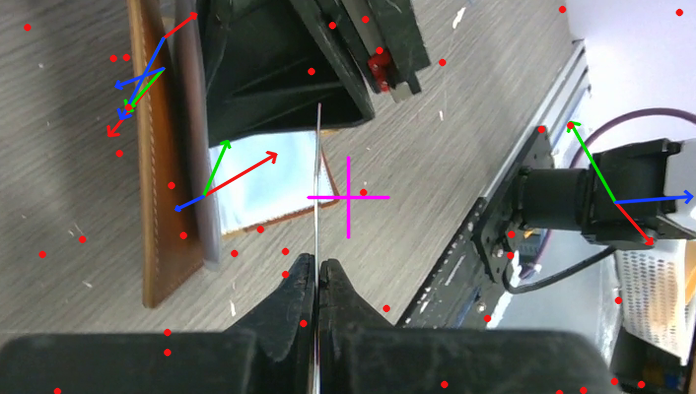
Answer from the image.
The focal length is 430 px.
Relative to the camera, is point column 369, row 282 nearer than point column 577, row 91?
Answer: Yes.
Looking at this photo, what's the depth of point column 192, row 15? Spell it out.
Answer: Twelve centimetres.
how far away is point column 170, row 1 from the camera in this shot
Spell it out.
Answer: Nineteen centimetres.
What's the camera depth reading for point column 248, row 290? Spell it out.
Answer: Twenty-two centimetres.
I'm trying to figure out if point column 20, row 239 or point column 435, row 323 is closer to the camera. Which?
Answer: Point column 20, row 239.
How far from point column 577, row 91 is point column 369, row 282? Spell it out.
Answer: Forty-nine centimetres.
